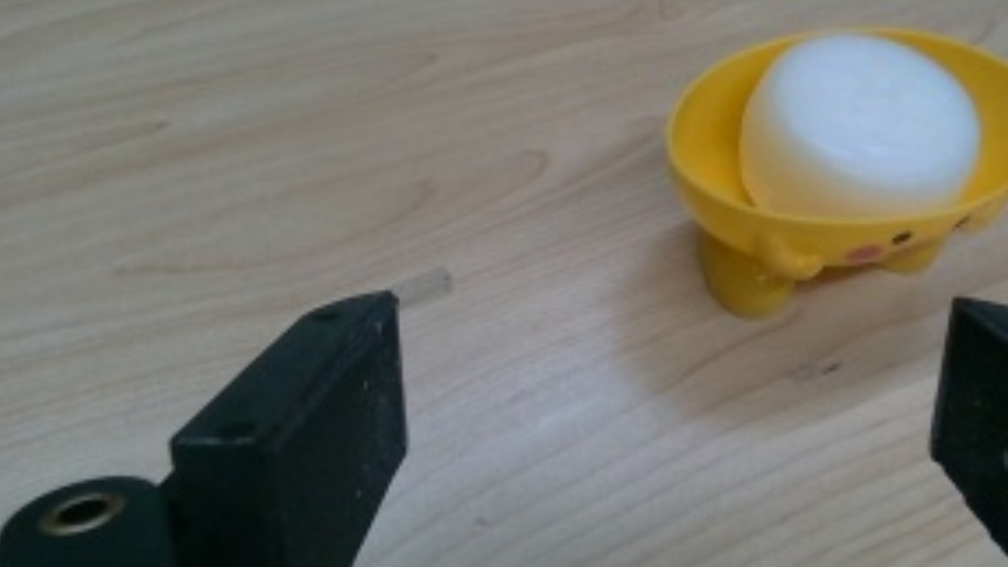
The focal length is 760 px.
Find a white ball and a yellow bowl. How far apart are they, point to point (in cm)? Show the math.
White ball: at (859, 134), depth ≈ 20.5 cm
Yellow bowl: at (768, 250), depth ≈ 20.7 cm
Offset in the image plane ≈ 3.9 cm
Depth offset = 20.7 - 20.5 = 0.2 cm
Total distance = √(offset in the image plane² + depth offset²) = √(3.9² + 0.2²) = 3.9 cm
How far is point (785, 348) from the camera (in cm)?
24.0
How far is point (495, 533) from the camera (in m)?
0.199
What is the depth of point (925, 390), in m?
0.238
